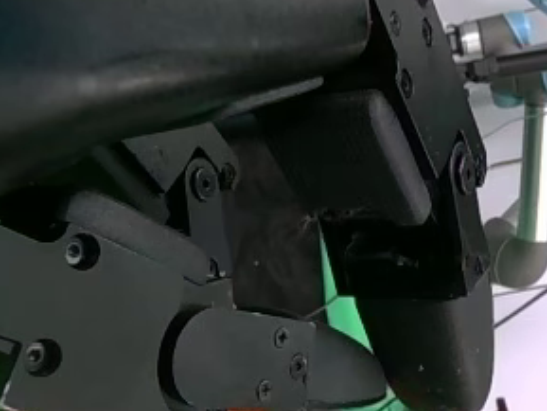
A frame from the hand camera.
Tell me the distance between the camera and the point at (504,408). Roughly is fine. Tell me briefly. About 1.17m from the camera.
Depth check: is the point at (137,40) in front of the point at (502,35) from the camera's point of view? Yes
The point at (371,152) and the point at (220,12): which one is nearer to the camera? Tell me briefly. The point at (220,12) sits closer.
